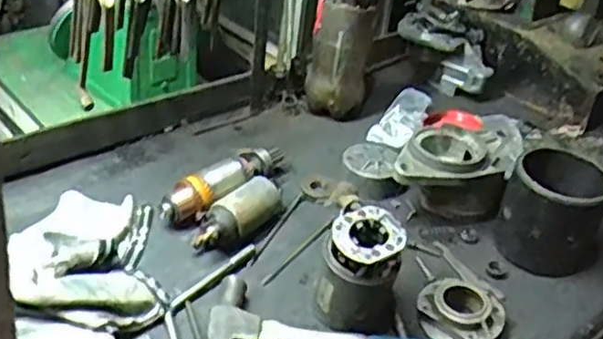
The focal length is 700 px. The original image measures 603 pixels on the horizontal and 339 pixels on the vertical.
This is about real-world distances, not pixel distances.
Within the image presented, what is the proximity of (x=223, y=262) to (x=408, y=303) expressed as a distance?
0.213 m

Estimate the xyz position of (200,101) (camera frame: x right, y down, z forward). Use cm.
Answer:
(-15.4, -10.3, 106.7)

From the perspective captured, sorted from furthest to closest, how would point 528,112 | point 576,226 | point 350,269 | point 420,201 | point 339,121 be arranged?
point 528,112 > point 339,121 > point 420,201 > point 576,226 > point 350,269

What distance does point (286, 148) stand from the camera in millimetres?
1001

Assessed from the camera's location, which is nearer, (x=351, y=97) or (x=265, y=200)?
(x=265, y=200)

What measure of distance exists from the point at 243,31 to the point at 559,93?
56.9cm

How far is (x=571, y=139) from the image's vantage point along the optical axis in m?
1.063

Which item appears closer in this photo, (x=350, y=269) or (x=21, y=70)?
(x=350, y=269)

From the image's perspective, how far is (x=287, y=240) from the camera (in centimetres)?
84.8

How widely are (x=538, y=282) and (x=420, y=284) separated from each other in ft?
0.457

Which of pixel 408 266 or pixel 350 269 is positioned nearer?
pixel 350 269

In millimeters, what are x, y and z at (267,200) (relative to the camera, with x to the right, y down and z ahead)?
(-40, 37, 836)

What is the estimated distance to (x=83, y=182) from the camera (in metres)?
0.908

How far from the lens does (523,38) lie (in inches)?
46.09

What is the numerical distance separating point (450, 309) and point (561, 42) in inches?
23.19

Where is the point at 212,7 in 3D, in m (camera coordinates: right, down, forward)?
(-0.106, -0.192, 0.829)

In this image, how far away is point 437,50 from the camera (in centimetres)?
117.7

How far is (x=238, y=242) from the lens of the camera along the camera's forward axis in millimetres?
822

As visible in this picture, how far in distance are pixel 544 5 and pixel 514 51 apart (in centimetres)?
10.3

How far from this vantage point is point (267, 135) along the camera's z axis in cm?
103.3

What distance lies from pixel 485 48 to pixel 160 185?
2.041ft

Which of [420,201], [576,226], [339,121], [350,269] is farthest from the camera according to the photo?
[339,121]

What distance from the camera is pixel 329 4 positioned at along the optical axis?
103.6 cm
